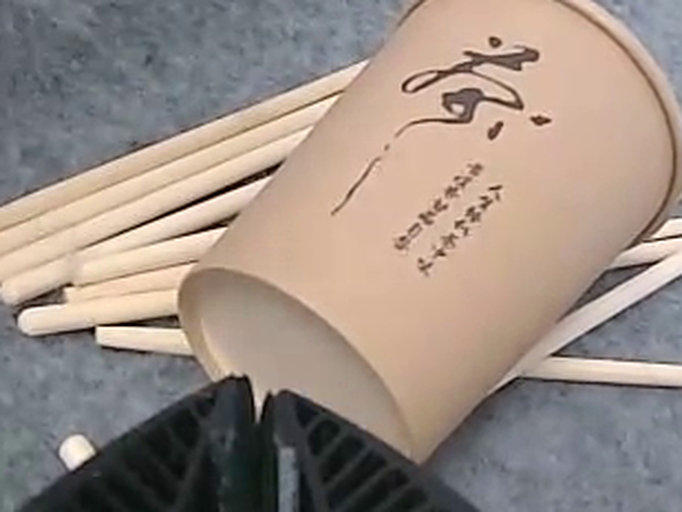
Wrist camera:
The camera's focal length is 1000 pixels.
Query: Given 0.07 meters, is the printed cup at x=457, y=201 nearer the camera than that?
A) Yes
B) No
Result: B
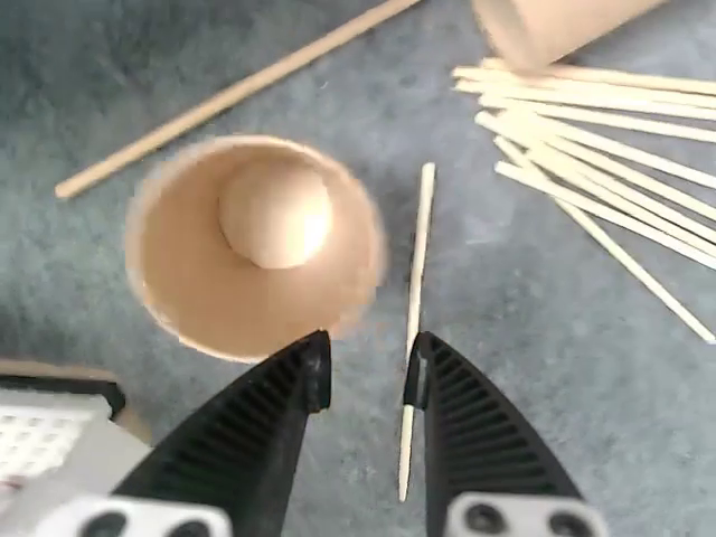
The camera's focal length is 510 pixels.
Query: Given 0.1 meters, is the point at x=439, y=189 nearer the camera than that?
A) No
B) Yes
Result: A
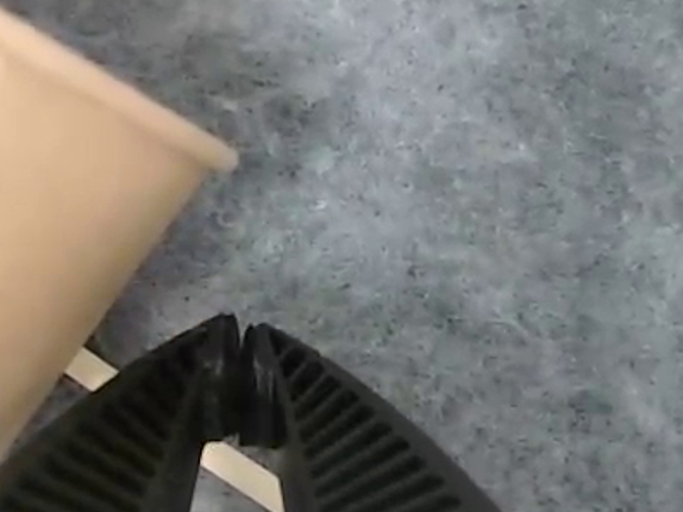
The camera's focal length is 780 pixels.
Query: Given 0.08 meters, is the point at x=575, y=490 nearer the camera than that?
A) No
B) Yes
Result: A
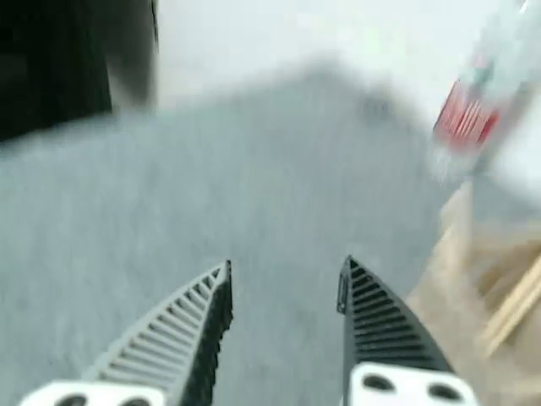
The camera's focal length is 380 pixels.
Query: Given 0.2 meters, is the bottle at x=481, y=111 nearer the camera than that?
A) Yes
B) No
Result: B
